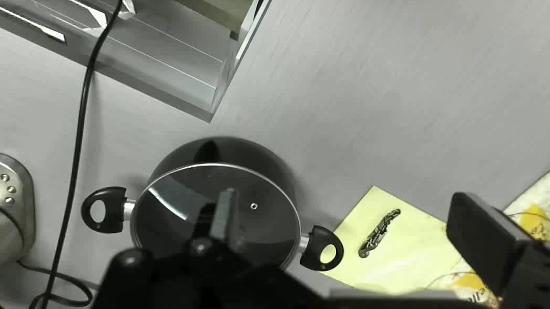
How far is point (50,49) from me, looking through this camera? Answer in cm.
53.4 cm
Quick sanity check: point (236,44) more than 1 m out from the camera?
no
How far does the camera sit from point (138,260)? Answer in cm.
10.2 cm
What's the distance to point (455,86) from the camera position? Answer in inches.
22.8 in
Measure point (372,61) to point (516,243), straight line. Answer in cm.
46.6 cm
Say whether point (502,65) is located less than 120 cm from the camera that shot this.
yes
